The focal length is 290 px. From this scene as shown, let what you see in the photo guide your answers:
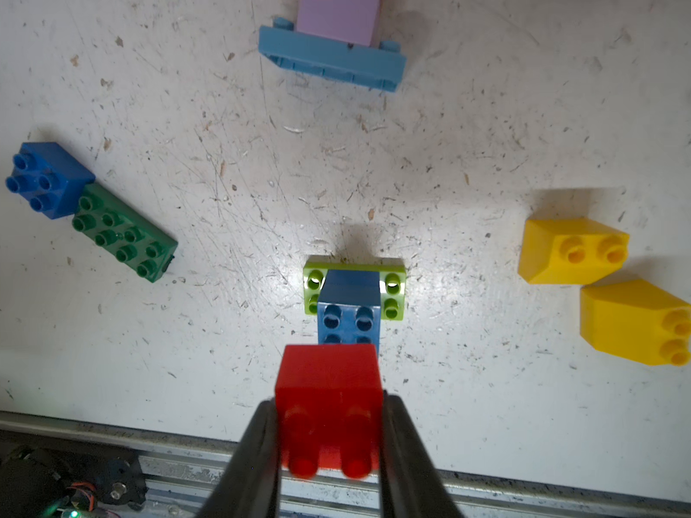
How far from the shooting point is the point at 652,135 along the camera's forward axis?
160 mm

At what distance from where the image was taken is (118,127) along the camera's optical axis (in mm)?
169

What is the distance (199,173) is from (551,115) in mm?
201

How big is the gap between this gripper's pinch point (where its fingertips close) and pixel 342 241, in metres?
0.108

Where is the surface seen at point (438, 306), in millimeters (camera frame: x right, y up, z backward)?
(61, -29, -197)

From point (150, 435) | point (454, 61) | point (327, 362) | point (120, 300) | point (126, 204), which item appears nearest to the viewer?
point (327, 362)

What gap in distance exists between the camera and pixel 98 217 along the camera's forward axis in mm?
179

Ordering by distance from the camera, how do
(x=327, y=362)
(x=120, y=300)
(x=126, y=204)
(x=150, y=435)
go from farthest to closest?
(x=150, y=435) > (x=120, y=300) > (x=126, y=204) > (x=327, y=362)

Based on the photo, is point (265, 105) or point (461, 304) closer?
point (265, 105)

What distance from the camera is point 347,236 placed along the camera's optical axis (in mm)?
185

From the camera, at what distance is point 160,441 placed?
25.6 cm

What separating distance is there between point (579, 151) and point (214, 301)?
23.8 centimetres

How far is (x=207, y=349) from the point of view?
219 mm

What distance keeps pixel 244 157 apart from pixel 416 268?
12.5 centimetres

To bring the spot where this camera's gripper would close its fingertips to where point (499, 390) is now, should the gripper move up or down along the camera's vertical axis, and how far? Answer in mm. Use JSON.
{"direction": "down", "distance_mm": 38}

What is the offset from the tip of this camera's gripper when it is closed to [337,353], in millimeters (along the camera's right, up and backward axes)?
(3, 17, -9)

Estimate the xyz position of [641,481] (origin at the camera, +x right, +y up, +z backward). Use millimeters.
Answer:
(219, -155, -236)

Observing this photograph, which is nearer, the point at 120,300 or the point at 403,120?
the point at 403,120

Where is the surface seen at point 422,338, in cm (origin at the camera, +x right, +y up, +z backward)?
(5.2, -5.1, -20.6)

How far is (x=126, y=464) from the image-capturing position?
0.830ft

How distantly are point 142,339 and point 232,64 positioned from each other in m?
0.199

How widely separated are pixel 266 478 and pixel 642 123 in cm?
22.3

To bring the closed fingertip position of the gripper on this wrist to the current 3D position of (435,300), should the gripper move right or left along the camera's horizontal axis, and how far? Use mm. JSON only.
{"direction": "right", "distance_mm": 65}

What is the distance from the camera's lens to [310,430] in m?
0.093

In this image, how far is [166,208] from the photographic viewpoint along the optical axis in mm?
184

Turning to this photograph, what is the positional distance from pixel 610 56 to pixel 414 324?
166 millimetres

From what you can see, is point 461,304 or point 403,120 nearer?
point 403,120
